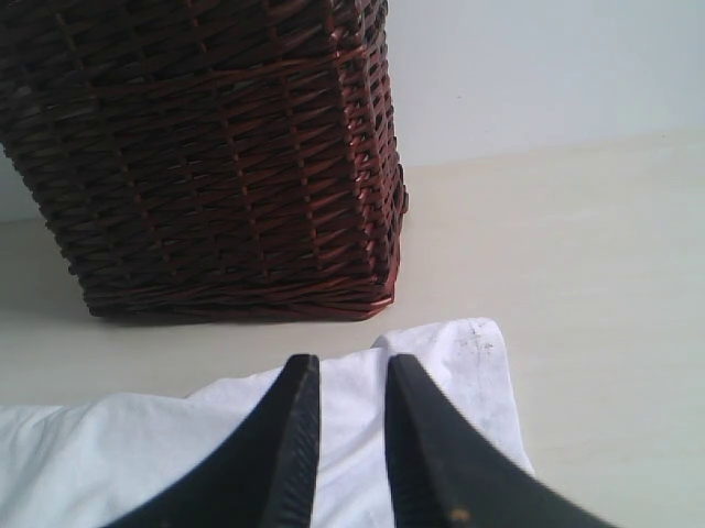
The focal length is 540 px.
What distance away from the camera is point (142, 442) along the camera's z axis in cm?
33.8

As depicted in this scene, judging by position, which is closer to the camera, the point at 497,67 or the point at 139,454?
the point at 139,454

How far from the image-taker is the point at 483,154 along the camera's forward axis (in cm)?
64.7

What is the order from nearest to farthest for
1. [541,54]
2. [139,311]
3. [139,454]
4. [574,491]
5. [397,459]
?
[397,459] → [574,491] → [139,454] → [139,311] → [541,54]

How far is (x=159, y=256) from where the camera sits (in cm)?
42.9

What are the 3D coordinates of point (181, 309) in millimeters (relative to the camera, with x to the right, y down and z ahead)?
(-142, 57, 455)

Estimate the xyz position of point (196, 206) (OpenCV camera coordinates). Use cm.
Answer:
(-11.3, -2.6, 39.8)

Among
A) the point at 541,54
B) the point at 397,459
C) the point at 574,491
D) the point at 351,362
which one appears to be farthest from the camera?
the point at 541,54

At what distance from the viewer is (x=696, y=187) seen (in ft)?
1.681

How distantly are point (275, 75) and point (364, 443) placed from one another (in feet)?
0.756

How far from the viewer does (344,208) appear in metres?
0.389

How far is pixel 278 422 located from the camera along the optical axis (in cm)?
8.6

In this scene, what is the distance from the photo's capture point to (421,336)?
395 millimetres

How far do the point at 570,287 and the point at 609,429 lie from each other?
0.132 metres

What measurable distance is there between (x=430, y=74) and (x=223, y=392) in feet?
1.332

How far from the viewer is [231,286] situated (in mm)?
436

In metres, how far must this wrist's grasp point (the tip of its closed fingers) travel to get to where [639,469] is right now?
0.238

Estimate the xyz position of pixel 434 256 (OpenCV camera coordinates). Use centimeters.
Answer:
(7.5, 1.3, 48.3)

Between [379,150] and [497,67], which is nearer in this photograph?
[379,150]

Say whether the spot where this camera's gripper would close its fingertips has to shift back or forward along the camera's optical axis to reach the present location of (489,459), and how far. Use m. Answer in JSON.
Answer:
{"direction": "back", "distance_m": 0.043}

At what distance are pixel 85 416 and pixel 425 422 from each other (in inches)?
13.45

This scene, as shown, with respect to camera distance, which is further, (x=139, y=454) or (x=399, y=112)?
(x=399, y=112)

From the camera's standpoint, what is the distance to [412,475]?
8.5 cm

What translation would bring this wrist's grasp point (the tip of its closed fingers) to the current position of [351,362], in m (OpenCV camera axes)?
(-0.001, 0.051, 0.263)

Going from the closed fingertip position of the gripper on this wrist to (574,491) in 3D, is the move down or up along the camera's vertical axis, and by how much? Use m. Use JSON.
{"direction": "down", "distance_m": 0.094}

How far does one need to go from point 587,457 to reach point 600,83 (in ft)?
1.450

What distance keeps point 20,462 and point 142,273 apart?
0.513 ft
